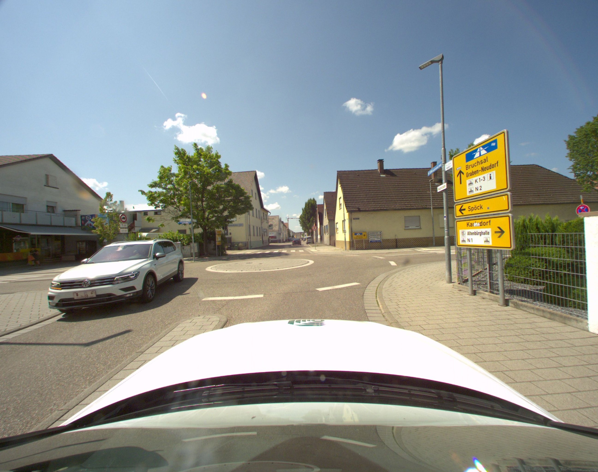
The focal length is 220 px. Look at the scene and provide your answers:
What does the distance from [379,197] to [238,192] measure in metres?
14.7

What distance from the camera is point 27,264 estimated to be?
19487mm

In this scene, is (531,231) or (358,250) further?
(358,250)

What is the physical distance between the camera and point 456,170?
535 centimetres

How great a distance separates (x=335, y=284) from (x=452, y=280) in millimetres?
3347

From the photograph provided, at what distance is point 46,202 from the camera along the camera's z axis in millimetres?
21326

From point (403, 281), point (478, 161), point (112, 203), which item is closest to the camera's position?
point (478, 161)

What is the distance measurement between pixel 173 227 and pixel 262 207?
1673 centimetres

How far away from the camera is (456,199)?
5393 millimetres

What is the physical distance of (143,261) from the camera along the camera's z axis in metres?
6.08

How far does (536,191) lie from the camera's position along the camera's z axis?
23.5m

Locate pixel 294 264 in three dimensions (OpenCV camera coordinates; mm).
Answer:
(-473, 1518, 11640)

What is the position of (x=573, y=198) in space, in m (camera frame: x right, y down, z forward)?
(27.52, -3.60, 22.79)

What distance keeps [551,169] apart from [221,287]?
3767 cm

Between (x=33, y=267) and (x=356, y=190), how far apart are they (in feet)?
95.6

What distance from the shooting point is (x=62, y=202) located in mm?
22776

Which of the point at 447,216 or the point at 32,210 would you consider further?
the point at 32,210

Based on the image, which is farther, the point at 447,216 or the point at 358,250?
the point at 358,250

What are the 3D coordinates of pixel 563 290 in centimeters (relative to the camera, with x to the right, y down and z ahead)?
(461, 98, 396)

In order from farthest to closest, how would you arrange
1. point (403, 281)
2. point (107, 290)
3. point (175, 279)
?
point (175, 279), point (403, 281), point (107, 290)

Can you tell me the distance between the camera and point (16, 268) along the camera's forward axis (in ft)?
58.3

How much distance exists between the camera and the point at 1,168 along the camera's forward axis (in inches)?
696

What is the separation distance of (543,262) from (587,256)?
290 centimetres
